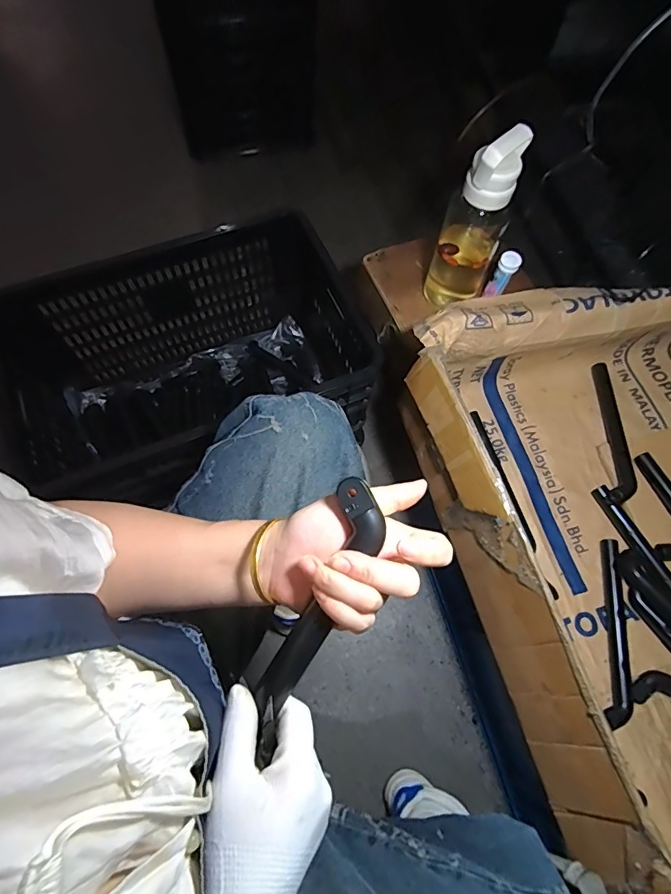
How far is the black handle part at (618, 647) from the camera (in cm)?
65.4
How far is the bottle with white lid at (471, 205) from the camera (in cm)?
72.0
